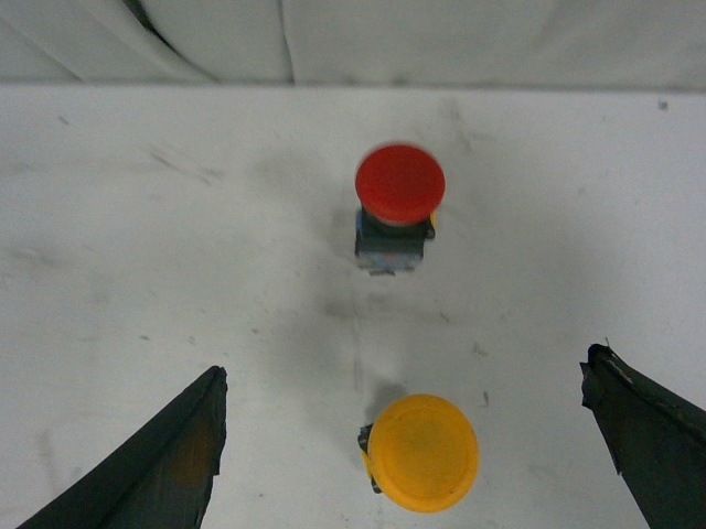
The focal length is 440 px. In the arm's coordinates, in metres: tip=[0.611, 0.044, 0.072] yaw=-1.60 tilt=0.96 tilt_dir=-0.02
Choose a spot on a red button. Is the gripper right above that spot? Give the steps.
Red button: pixel (400, 184)
Where the gripper would land: (374, 407)
Error right in the image ≈ 0.010 m
Error up in the image ≈ 0.088 m
Image right, in the arm's axes = (cos(yaw), sin(yaw)) = (cos(-1.60), sin(-1.60)) = (-0.029, -1.000)
Image up, in the arm's axes = (-sin(yaw), cos(yaw)) = (1.000, -0.029)
Move = error right × image right + error up × image up = 0.010 × (-0.029, -1.000) + 0.088 × (1.000, -0.029) = (0.088, -0.013) m
Target = tip + move = (0.611, 0.044) + (0.088, -0.013) = (0.699, 0.031) m
Distance to move = √(0.088² + (-0.013)²) = 0.089 m
Lined up (within 0.02 m)? 0.089 ≥ 0.02, so no
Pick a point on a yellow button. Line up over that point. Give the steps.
Yellow button: pixel (423, 445)
Where the gripper would land: (374, 407)
Error right in the image ≈ 0.016 m
Error up in the image ≈ -0.014 m
Image right, in the arm's axes = (cos(yaw), sin(yaw)) = (cos(-1.60), sin(-1.60)) = (-0.029, -1.000)
Image up, in the arm's axes = (-sin(yaw), cos(yaw)) = (1.000, -0.029)
Move = error right × image right + error up × image up = 0.016 × (-0.029, -1.000) + (-0.014) × (1.000, -0.029) = (-0.014, -0.016) m
Target = tip + move = (0.611, 0.044) + (-0.014, -0.016) = (0.597, 0.028) m
Distance to move = √((-0.014)² + (-0.016)²) = 0.021 m
Lined up before the move (within 0.02 m)? 0.021 ≥ 0.02, so no
